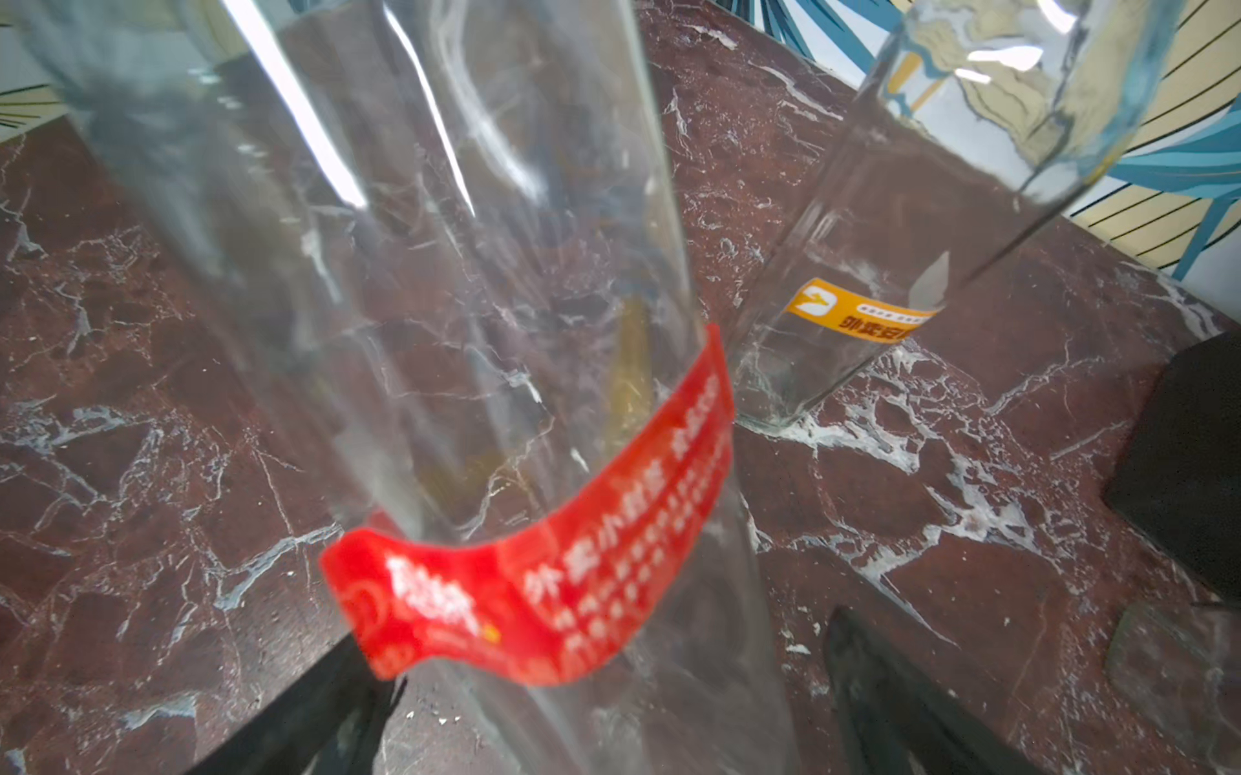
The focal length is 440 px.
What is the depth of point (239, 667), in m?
0.21
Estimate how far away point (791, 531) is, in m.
0.25
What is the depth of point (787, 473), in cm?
26.0
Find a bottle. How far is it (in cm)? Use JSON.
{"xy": [1006, 92], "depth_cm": 10.0}
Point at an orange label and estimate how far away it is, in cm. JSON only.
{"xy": [829, 305], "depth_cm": 15.9}
